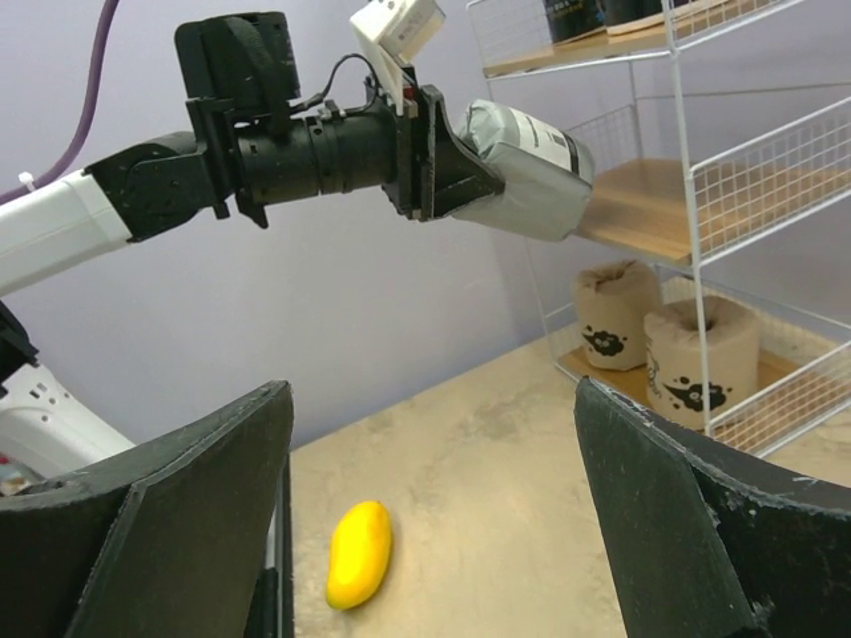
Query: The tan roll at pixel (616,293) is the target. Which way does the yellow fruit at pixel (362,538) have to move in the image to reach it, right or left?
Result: right
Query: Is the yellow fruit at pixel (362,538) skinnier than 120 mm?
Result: Yes
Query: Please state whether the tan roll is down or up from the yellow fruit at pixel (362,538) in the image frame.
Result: up
